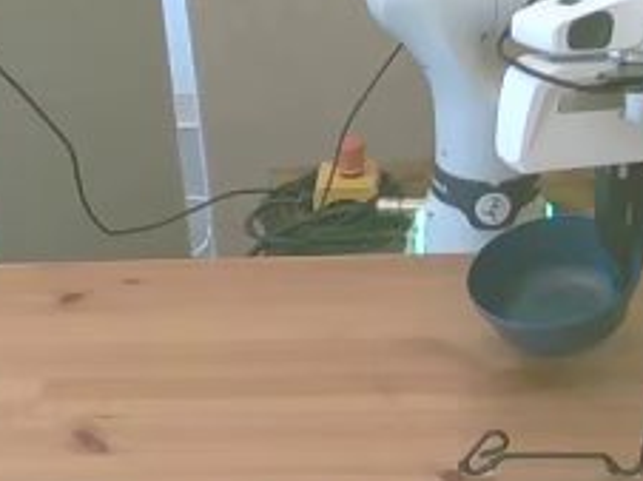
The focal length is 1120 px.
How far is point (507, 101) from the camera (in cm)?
74.8
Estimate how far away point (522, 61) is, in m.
0.746
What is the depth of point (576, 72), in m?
0.720
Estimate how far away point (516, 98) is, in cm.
73.7
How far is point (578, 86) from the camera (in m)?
0.734
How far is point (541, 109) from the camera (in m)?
0.730
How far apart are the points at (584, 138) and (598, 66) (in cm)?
5.0
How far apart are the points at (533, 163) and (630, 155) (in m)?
0.072
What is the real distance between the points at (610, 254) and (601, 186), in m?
0.052
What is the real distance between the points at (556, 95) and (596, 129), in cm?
4.0
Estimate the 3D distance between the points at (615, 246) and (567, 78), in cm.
13.9
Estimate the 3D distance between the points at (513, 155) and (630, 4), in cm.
11.8
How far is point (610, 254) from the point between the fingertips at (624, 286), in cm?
2.8
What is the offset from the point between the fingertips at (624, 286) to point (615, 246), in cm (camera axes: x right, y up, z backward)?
-1.3, 2.8, 2.4
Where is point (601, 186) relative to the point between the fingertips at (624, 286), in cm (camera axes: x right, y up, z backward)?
-2.4, 7.0, 3.0
